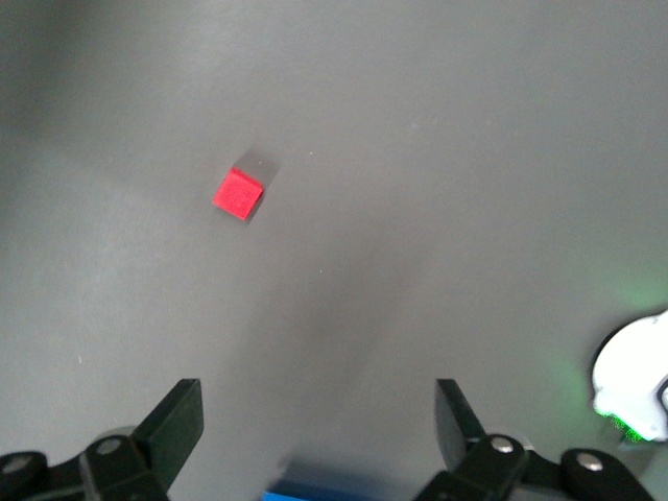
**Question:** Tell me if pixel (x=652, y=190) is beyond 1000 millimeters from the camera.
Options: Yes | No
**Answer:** No

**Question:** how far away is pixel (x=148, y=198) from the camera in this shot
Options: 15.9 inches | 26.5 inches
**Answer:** 15.9 inches

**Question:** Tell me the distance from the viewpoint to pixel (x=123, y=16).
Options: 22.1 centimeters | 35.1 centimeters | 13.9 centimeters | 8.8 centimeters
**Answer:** 35.1 centimeters

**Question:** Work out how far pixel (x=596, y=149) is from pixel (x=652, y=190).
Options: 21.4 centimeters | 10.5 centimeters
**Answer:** 10.5 centimeters

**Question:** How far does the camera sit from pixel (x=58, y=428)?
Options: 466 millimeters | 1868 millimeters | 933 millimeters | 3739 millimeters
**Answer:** 466 millimeters

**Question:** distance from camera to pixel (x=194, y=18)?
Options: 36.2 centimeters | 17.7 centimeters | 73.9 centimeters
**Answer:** 36.2 centimeters

